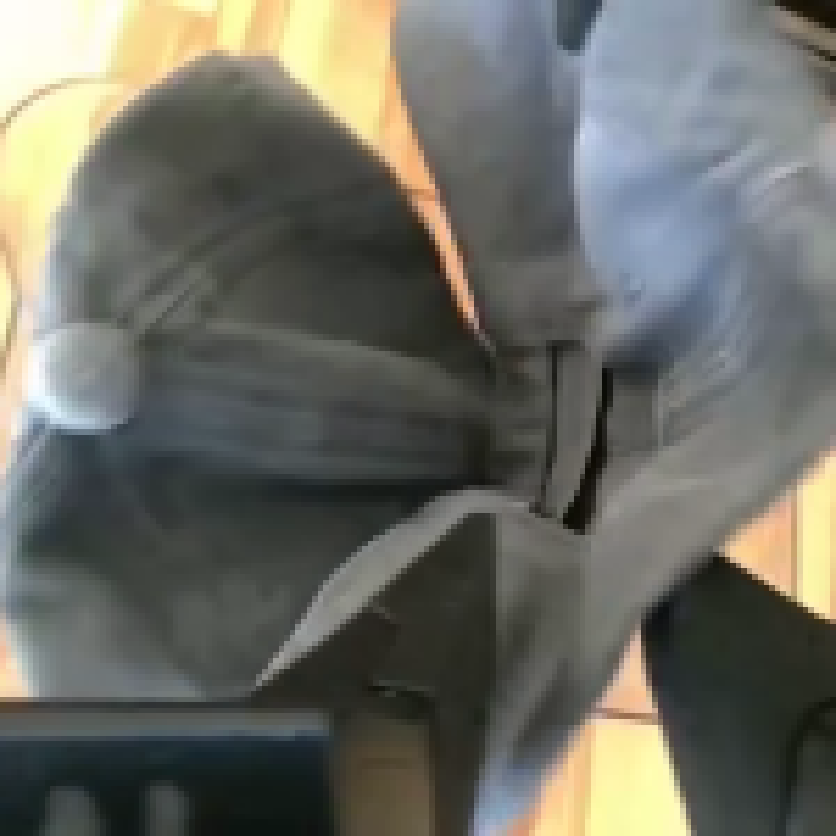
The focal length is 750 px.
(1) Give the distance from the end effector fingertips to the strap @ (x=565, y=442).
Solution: 1.7 inches
